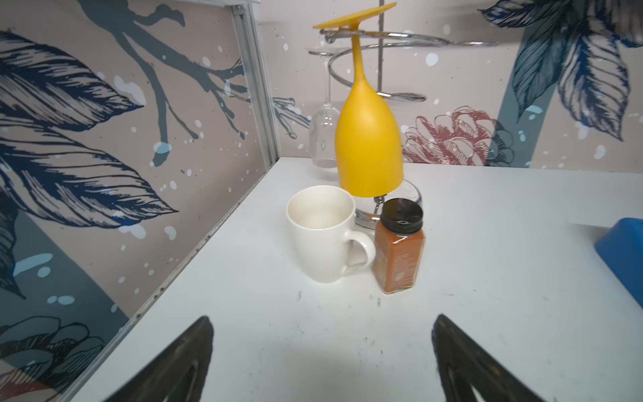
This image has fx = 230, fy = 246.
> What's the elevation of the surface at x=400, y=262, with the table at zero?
Approximately 55 millimeters.
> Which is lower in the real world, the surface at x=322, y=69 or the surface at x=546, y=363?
The surface at x=546, y=363.
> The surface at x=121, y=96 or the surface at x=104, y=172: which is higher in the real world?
The surface at x=121, y=96.
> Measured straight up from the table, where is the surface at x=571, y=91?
Approximately 133 millimeters.
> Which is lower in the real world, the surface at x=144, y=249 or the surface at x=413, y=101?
The surface at x=144, y=249.
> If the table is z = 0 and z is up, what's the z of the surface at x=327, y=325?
Approximately 0 millimeters.
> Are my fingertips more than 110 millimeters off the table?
Yes.
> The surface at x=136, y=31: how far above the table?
Approximately 281 millimeters.
